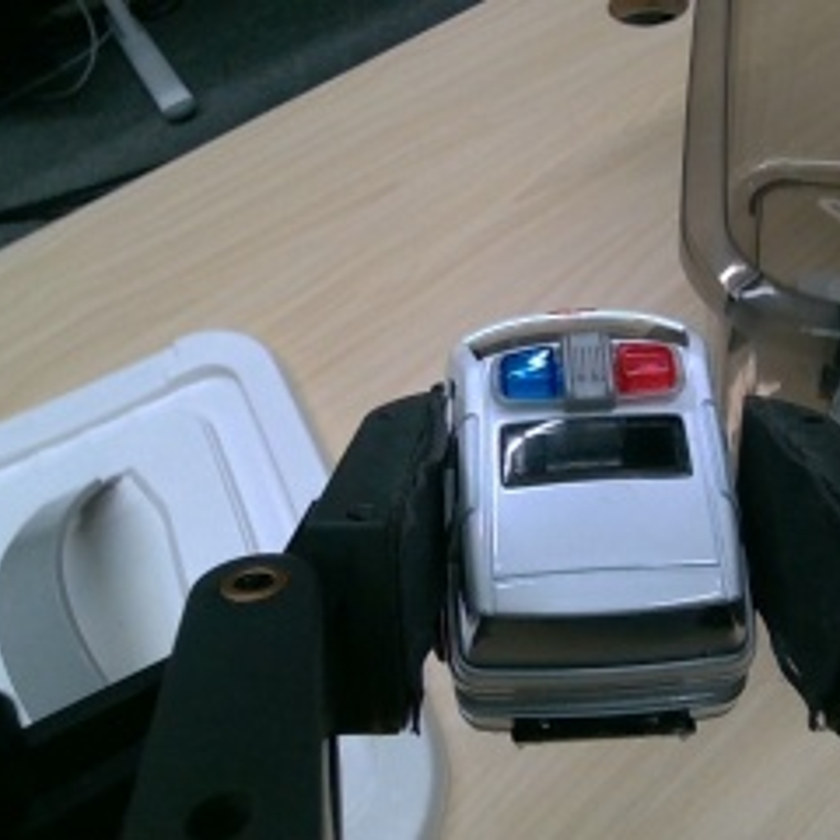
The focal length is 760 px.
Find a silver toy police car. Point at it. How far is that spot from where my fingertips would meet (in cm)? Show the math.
Where the fingertips would meet: at (593, 470), depth ≈ 11.4 cm
Silver toy police car: at (593, 509), depth ≈ 9.0 cm
Forward = object depth − fingertip depth = 9.0 − 11.4 = -2.4 cm
Right of the fingertips ≈ -0.2 cm
Down from the fingertips ≈ 0.3 cm
Total distance = √(forward² + right² + down²) = √((-2.4)² + (-0.2)² + 0.3²) = 2.4 cm
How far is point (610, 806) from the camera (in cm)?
22.8
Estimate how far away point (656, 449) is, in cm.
9.4
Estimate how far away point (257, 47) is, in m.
1.727
